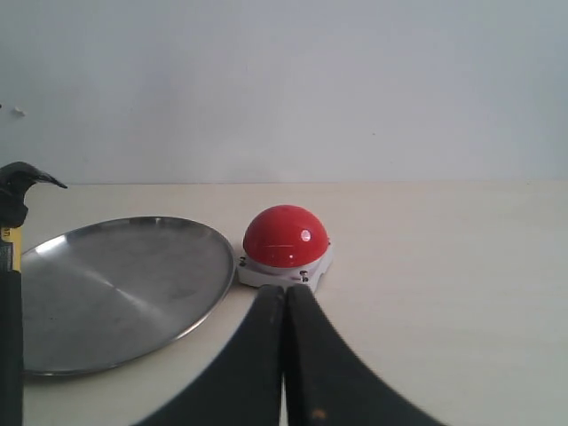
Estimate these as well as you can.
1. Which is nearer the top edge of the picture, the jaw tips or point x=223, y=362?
the jaw tips
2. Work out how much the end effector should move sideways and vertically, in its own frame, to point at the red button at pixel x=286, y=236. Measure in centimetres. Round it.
right 1 cm; down 12 cm
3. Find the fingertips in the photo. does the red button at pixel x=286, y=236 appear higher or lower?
higher
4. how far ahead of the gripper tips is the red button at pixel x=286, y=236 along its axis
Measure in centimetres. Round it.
31 cm
